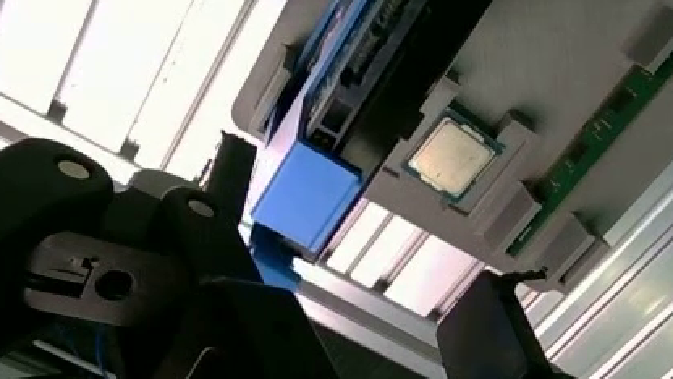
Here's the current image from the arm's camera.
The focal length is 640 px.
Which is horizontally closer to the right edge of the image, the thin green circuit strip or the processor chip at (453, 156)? the thin green circuit strip
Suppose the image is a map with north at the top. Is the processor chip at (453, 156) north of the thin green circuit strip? no
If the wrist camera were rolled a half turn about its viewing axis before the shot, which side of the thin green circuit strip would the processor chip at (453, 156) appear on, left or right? right
